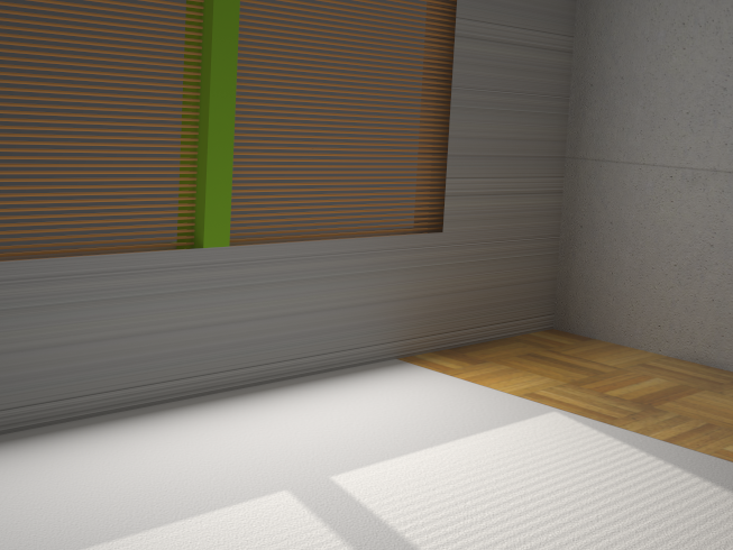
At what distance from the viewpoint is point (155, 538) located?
308cm

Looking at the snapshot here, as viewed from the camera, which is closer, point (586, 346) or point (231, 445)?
point (231, 445)

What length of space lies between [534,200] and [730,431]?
2056 mm

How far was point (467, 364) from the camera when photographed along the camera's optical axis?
208 inches

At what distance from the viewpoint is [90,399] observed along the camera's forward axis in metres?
4.15

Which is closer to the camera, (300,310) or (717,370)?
(300,310)

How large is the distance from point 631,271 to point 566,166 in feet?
2.56

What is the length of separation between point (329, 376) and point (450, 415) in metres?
0.78

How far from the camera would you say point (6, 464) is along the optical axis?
3.63 meters

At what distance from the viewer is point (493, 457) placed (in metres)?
3.89

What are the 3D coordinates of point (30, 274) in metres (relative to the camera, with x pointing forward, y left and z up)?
(3.89, 1.28, 0.01)

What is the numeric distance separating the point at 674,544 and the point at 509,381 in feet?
6.17

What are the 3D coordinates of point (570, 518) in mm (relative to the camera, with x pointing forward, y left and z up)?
(3335, -681, -806)

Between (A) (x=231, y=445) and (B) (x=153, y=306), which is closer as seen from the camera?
(A) (x=231, y=445)

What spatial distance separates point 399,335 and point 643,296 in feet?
5.00

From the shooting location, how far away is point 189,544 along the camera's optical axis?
3.05 meters

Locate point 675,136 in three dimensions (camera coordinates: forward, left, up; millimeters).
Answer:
(5505, -1756, 786)

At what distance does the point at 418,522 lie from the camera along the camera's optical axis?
326 cm

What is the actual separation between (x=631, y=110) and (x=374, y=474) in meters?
3.05

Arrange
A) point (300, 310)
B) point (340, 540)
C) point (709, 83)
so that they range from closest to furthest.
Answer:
point (340, 540) → point (300, 310) → point (709, 83)

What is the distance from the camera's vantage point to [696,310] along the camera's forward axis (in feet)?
18.1

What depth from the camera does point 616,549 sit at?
3108 mm

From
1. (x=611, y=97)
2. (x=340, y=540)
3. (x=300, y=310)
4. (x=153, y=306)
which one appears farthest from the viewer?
(x=611, y=97)
